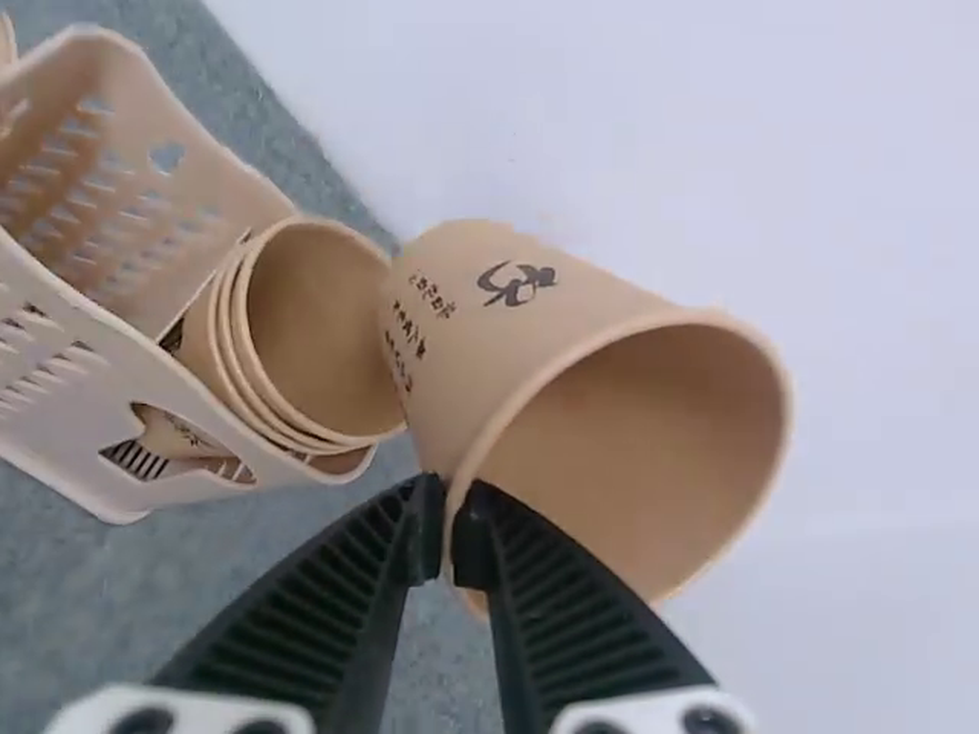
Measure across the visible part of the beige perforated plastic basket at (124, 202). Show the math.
Real span: about 17.2 cm
Opposite edges: (107, 32), (193, 501)
Span in pixels = sqrt((193 - 107)^2 + (501 - 32)^2) = 477 px
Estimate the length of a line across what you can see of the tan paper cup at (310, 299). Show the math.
Real span: about 7.1 cm
Opposite edges: (303, 218), (323, 437)
Span in pixels = sqrt((323 - 303)^2 + (437 - 218)^2) = 220 px
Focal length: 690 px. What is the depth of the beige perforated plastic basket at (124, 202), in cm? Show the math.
Depth = focal length * real span / span in pixels = 690 * 17.2 / 477 = 24.9 cm
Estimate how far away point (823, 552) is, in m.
0.59
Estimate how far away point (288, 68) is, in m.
0.45
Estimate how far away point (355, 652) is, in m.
0.09
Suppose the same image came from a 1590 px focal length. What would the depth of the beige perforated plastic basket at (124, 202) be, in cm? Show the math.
Depth = focal length * real span / span in pixels = 1590 * 17.2 / 477 = 57.3 cm
